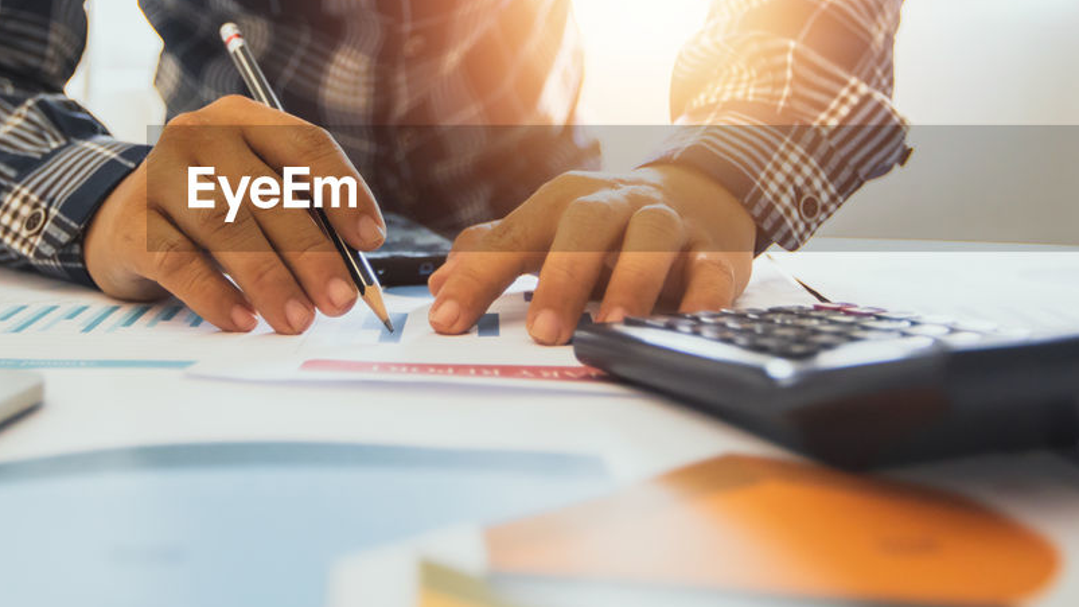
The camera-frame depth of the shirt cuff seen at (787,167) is 19.4 inches.
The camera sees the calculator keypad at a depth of 11.6 inches.
